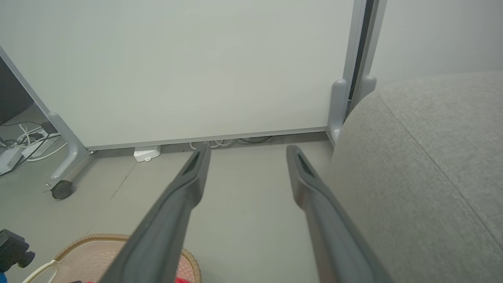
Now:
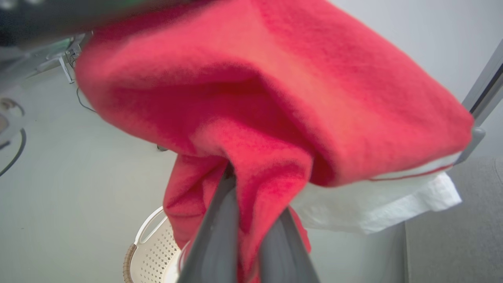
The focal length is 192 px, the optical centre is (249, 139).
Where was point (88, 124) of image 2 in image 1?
out of view
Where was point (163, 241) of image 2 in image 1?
out of view
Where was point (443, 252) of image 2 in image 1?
[359, 202]
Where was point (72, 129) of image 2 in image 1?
out of view
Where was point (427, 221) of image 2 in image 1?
[341, 176]
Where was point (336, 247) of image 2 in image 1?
[278, 236]
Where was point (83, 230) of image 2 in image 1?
out of view
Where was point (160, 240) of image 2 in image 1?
out of view
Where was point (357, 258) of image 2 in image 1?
[300, 239]
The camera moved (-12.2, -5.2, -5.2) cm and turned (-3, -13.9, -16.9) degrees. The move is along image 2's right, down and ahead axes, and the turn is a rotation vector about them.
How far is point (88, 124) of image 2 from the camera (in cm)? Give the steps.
Match in image 1: out of view, so can't triangulate
Estimated depth ≈ 103.9 cm
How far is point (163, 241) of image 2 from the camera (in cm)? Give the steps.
Match in image 1: out of view, so can't triangulate
Estimated depth ≈ 45.8 cm
